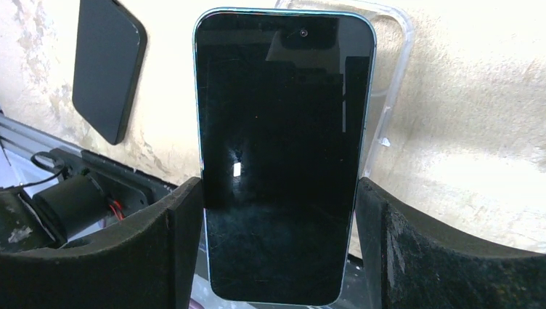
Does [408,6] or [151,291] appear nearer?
[151,291]

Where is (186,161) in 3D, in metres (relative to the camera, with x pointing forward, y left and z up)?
(0.294, 0.079, -0.006)

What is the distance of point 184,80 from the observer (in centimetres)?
25.0

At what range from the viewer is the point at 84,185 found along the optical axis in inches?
14.57

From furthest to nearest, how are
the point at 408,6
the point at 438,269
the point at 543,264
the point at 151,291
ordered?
the point at 408,6 → the point at 151,291 → the point at 438,269 → the point at 543,264

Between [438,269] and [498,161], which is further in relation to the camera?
[498,161]

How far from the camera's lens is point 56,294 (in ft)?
0.183

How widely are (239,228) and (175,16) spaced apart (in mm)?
164

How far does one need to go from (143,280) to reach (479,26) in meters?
0.162

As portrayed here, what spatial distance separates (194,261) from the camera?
0.431 feet

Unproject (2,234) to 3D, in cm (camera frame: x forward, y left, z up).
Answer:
(29.3, 24.6, -7.3)

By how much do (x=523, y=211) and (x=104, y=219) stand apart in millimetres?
419

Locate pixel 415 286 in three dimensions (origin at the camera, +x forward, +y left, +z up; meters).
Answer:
(0.080, -0.037, -0.034)

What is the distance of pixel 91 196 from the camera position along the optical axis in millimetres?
369

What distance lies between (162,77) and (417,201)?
215mm

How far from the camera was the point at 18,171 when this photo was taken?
567 mm

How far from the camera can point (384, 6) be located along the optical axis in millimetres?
152

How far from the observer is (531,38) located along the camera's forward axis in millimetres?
127

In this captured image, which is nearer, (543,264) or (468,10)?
(543,264)

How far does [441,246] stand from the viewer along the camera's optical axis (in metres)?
0.069

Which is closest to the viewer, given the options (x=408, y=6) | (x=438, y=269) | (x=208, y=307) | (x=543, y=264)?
(x=543, y=264)

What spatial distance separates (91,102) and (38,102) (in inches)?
6.11

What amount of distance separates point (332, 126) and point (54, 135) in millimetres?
442
